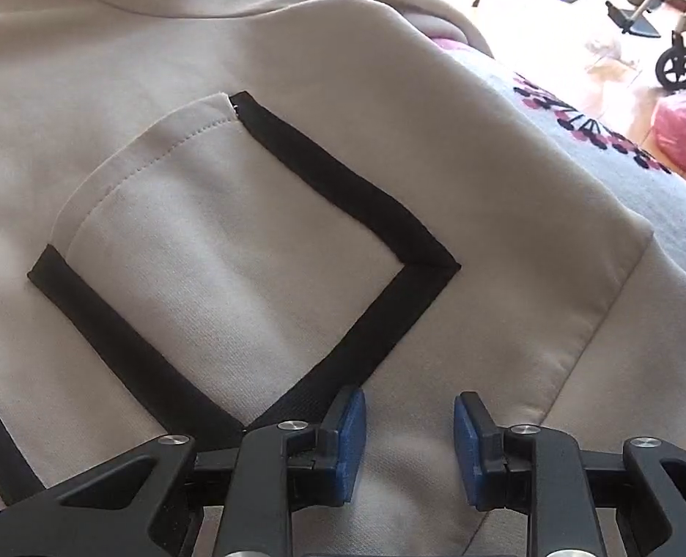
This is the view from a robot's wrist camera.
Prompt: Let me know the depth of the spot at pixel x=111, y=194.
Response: around 17.8 centimetres

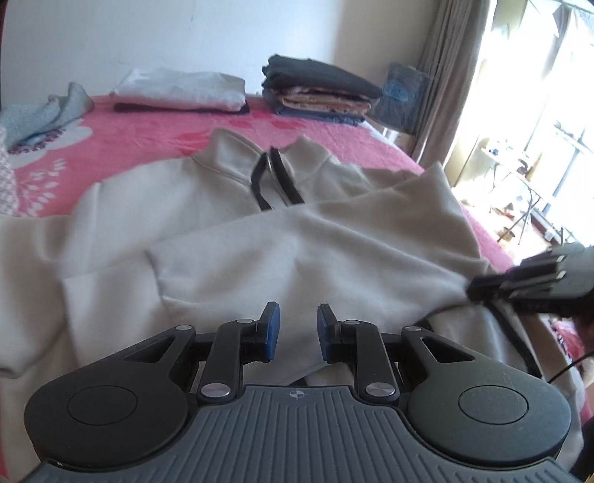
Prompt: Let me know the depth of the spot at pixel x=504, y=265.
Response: around 32.4 centimetres

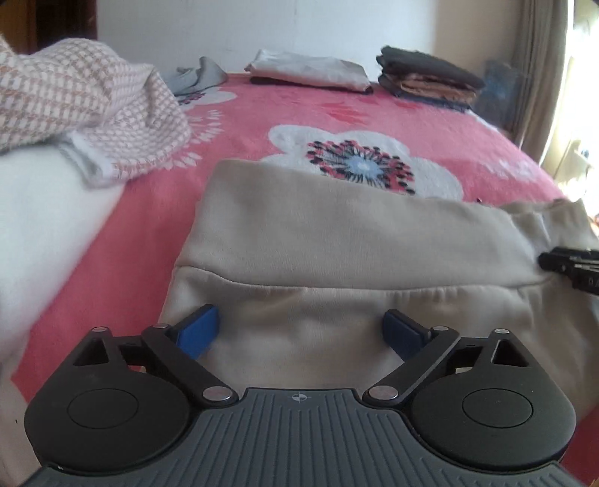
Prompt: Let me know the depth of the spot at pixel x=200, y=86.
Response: around 51.2 centimetres

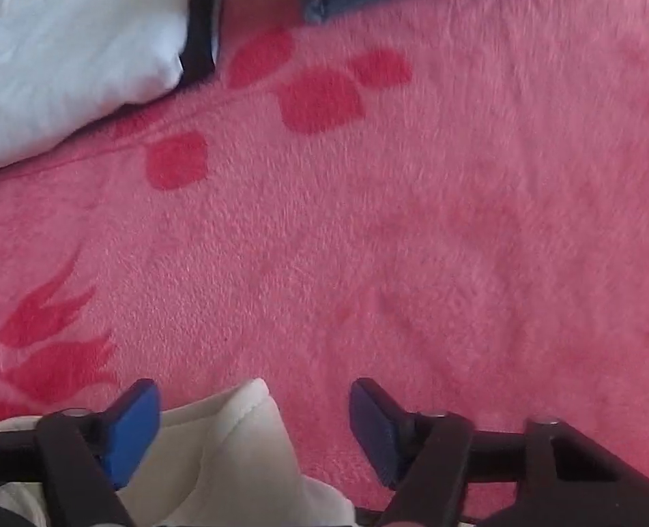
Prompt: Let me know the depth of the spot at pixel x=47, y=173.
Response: around 29.8 centimetres

